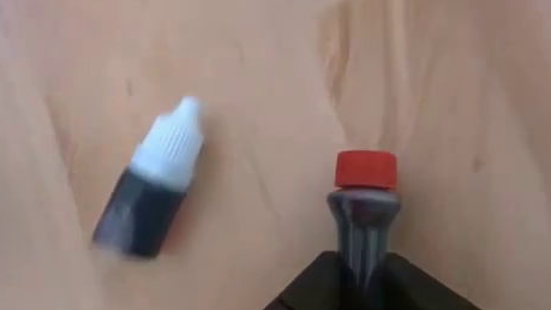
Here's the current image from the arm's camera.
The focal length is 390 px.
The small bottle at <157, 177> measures 0.017 m across.
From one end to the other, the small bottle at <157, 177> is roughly 0.049 m.
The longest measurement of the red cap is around 0.014 m.
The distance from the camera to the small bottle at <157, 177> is 0.107 m.
